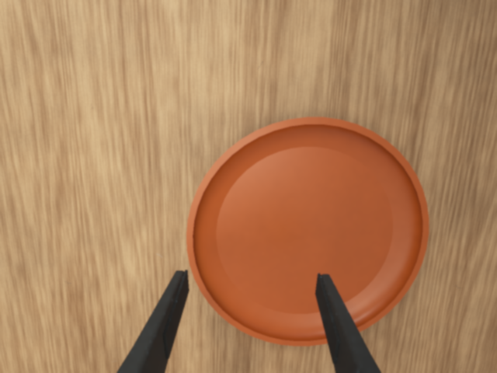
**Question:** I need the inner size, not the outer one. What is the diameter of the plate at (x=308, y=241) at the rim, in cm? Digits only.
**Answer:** 12.8

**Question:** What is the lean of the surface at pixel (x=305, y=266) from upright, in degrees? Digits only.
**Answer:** 90

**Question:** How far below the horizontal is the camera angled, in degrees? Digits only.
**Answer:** 77

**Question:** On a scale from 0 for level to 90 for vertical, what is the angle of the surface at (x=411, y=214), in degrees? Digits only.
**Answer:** 33

